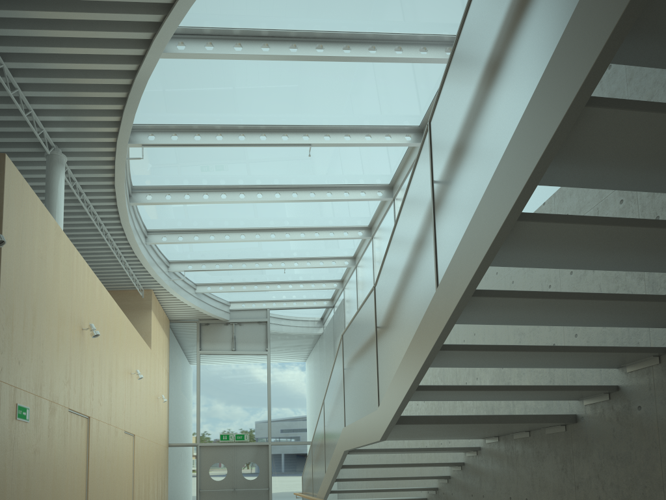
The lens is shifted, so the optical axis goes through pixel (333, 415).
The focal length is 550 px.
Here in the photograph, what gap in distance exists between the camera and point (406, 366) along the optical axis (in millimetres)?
3504

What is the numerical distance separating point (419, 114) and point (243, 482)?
10581mm

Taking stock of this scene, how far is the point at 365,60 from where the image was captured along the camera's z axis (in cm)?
623

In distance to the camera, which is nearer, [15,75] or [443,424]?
[443,424]

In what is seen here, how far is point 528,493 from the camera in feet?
16.8

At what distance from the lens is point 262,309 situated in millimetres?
16125

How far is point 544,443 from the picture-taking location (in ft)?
15.8

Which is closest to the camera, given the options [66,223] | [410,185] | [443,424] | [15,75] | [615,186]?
[615,186]

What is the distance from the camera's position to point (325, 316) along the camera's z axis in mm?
16407

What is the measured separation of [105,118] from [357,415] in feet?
15.2

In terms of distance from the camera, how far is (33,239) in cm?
562

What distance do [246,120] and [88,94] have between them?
7.13 feet

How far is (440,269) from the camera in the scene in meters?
2.94

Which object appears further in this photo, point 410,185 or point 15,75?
point 15,75

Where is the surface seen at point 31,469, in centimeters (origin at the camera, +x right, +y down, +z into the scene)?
(-302, 53, 553)

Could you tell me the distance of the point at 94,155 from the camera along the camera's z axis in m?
7.15

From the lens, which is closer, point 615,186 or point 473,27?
point 615,186

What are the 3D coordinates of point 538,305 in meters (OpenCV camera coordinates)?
(1.08, -0.57, 2.89)

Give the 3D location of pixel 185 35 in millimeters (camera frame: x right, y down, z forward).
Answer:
(-1572, -4033, 5869)

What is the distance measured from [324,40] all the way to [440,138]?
166 inches

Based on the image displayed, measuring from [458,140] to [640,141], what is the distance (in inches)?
35.8

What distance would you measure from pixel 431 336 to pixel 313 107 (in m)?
5.69

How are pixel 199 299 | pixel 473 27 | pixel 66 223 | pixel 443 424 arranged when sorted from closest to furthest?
pixel 473 27 → pixel 443 424 → pixel 66 223 → pixel 199 299
